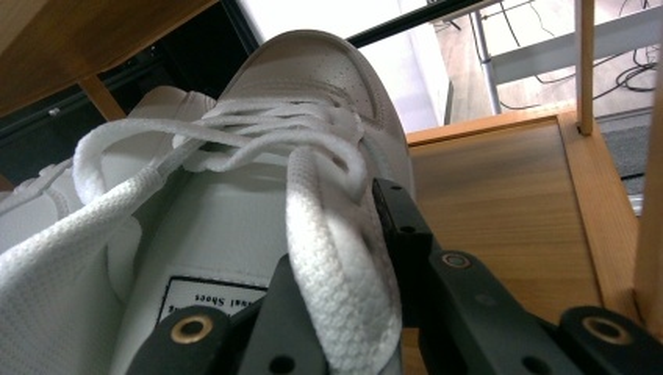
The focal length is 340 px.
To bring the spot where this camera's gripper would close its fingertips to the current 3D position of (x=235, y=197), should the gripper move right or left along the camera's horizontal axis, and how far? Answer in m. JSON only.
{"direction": "left", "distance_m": 0.042}

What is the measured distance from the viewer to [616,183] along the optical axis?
17.7cm

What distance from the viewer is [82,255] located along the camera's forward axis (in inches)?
3.18

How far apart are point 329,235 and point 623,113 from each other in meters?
1.958

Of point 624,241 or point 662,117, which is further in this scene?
point 624,241

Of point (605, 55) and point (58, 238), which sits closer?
point (58, 238)

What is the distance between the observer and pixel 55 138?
1028 millimetres

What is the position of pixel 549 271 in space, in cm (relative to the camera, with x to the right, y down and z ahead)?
(10.2, 3.9, 15.7)

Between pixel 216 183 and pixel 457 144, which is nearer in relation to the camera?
pixel 216 183

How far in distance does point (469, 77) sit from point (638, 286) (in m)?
2.545

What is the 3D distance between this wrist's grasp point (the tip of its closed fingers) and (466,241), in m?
0.109

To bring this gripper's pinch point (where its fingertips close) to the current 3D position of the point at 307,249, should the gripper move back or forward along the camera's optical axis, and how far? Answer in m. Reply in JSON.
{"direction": "back", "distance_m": 0.048}

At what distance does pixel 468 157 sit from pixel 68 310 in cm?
24.7

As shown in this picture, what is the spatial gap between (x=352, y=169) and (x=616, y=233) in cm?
14.4

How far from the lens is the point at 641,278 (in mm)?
119

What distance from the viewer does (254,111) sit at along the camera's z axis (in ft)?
0.423

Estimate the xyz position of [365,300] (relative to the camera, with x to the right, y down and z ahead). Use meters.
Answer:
(0.006, 0.020, 0.059)

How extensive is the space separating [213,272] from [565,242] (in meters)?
0.163

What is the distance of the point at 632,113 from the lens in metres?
1.470

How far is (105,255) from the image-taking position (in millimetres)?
93

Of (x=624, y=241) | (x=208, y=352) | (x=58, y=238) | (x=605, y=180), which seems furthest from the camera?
(x=605, y=180)

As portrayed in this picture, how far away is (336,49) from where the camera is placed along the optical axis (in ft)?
0.584

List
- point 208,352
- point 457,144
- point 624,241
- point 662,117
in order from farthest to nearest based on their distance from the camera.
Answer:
1. point 457,144
2. point 624,241
3. point 662,117
4. point 208,352

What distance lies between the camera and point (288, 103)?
13.0 centimetres

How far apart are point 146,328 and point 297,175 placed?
0.065 metres

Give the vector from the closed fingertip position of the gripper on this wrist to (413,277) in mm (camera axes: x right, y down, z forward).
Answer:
(10, 15, -33)

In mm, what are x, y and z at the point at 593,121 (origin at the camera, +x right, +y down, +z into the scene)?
(168, -42, 216)
